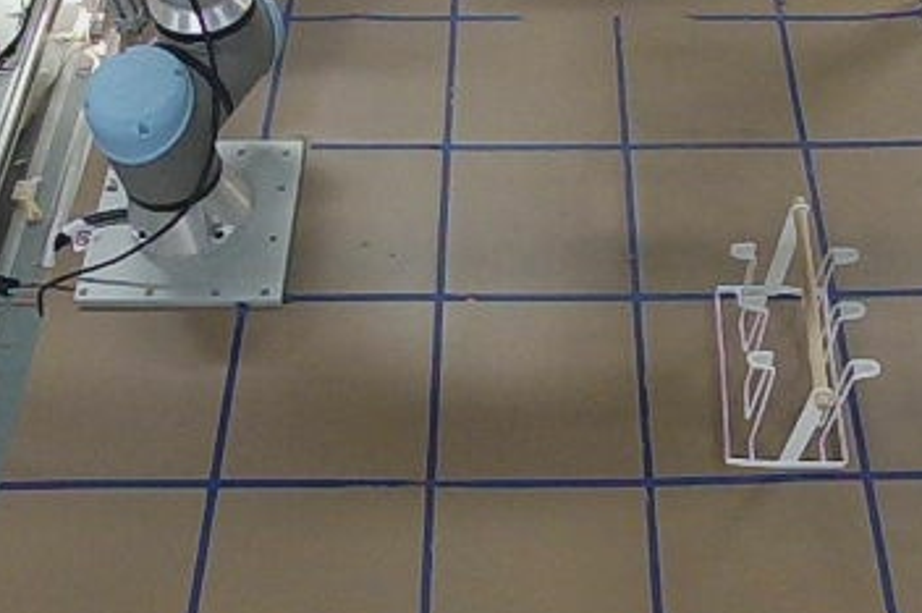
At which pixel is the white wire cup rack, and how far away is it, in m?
(787, 378), 1.118 m
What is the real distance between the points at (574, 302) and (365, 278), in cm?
26.0
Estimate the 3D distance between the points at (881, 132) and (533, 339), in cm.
56.7
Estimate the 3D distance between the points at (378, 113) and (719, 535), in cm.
73.1
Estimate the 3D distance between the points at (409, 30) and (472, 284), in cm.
45.1
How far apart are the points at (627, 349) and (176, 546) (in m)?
0.55
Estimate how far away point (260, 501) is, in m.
1.05
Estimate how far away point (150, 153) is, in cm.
103.8
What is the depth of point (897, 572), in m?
1.01
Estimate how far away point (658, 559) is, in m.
1.02
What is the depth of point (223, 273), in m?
1.19
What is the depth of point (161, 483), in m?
1.06
